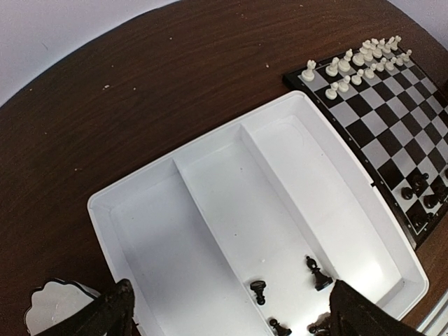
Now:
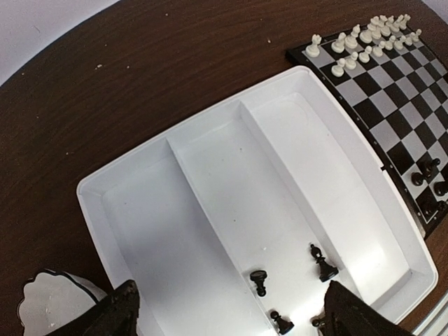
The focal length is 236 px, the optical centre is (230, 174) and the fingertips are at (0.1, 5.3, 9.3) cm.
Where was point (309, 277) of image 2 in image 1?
[305, 287]
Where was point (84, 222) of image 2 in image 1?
[94, 234]
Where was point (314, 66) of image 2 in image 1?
[309, 89]
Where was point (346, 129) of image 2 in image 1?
[338, 149]
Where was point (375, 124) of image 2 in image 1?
[366, 144]
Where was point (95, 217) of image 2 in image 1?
[105, 230]
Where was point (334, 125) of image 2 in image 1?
[328, 146]
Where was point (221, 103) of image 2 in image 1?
[223, 127]
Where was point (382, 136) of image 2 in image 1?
[373, 155]
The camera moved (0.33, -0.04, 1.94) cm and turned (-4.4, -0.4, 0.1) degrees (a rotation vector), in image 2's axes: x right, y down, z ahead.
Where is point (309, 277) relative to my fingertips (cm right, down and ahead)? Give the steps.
Same point in image 1: (305, 287)
Lens distortion: too large to triangulate
Depth ~ 20.2 cm
Right of the camera ~ 7.5 cm
Down from the camera ~ 9.8 cm
Offset = (right, down, depth) - fingertips = (7.5, 9.8, 20.2) - (0.1, 5.3, 9.3) = (7.4, 4.5, 10.9) cm
Between the fingers? no
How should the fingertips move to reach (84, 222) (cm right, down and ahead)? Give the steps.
Same point in image 1: (94, 234)
Lens distortion: too large to triangulate
Depth ~ 22.8 cm
Right of the camera ~ -16.4 cm
Down from the camera ~ 5.3 cm
Offset = (right, down, depth) - fingertips = (-16.4, 5.3, 22.8) - (0.1, 5.3, 9.3) = (-16.5, 0.0, 13.5) cm
Between the fingers? no
